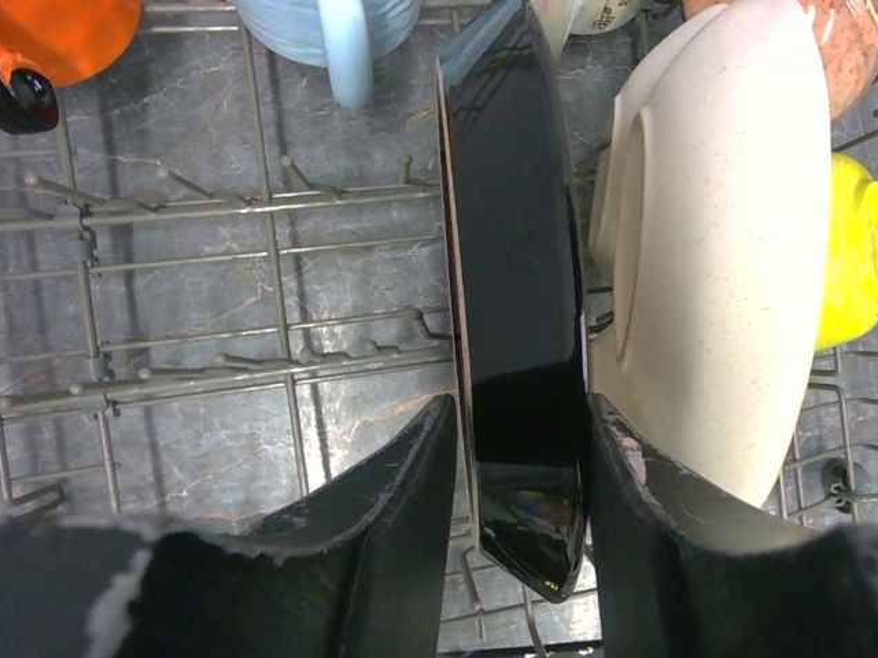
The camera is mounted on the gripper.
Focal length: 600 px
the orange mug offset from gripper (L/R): 0.204 meters to the left
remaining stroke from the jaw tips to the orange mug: 0.161 meters
